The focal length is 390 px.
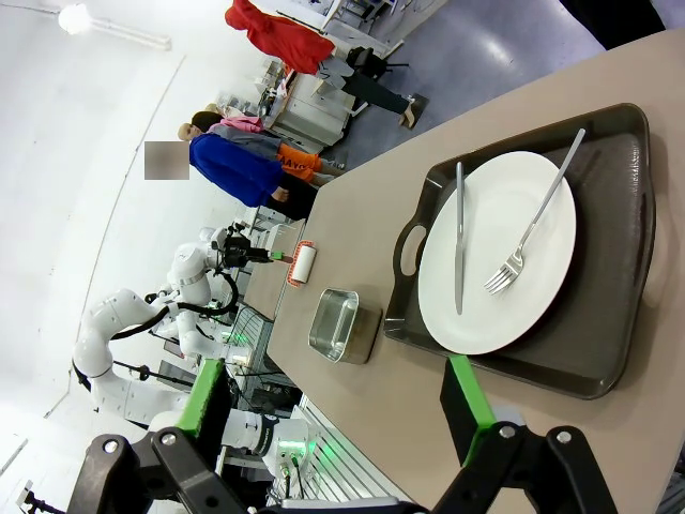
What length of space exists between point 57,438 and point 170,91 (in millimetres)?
4499

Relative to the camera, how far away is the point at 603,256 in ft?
1.04

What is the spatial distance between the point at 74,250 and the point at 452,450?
4829 millimetres

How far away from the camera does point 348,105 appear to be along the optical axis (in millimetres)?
3899

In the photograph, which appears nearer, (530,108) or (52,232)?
(530,108)

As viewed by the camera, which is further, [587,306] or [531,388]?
[531,388]

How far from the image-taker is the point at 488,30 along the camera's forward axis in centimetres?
228.3

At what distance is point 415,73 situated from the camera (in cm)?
316.8

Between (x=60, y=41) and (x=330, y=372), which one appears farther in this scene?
(x=60, y=41)

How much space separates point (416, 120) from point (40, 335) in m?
4.84

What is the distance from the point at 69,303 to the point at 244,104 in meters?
3.35

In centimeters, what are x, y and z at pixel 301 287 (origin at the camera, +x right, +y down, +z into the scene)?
(-12.3, 7.0, 112.5)

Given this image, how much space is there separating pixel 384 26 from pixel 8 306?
19.297ft

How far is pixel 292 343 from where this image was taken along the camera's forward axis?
103.6cm

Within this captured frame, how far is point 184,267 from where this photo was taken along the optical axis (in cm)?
107.3

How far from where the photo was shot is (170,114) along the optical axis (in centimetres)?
426.3

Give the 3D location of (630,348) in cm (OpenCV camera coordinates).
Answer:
(24.8, 7.3, 26.5)

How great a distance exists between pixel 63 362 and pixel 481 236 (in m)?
5.13

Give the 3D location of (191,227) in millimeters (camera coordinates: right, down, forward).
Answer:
(-1850, -436, 4464)

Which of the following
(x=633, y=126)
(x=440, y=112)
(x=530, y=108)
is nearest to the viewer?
(x=633, y=126)

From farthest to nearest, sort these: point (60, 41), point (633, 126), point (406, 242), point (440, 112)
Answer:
point (60, 41) → point (440, 112) → point (406, 242) → point (633, 126)

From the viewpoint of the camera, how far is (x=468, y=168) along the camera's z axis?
54.7 centimetres

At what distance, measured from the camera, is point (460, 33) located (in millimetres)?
2635
